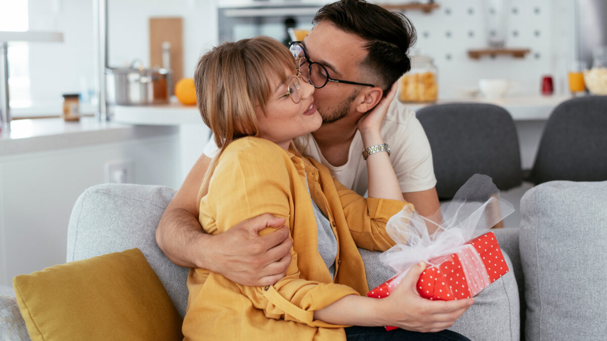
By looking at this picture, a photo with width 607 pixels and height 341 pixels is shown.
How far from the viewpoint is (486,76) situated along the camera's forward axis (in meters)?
4.72

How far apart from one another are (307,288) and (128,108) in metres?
1.79

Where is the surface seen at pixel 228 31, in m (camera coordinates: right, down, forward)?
(-0.64, -1.18, 4.78)

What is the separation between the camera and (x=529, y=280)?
4.75ft

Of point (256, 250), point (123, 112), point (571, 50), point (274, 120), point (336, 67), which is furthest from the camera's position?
point (571, 50)

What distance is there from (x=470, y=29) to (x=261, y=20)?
173cm

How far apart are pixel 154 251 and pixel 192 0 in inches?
172

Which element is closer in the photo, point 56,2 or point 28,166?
point 28,166

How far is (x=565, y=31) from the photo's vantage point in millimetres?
4559

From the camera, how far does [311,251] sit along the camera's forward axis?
1.16 m

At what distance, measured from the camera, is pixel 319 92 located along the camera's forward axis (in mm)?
1516

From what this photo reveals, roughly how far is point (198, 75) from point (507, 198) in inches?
97.7

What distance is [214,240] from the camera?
1.11m

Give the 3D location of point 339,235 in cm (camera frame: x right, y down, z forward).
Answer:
(9, 15, 135)

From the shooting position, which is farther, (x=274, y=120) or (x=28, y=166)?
(x=28, y=166)

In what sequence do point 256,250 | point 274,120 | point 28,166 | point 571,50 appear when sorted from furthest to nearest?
point 571,50
point 28,166
point 274,120
point 256,250

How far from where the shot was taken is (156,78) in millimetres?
2771

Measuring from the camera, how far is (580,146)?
228cm

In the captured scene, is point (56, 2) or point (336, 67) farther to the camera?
point (56, 2)

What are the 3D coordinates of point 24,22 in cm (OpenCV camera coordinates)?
(-259, -137, 525)

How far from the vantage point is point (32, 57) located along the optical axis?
212 inches

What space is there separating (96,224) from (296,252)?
1.66 ft

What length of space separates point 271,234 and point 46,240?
54.9 inches
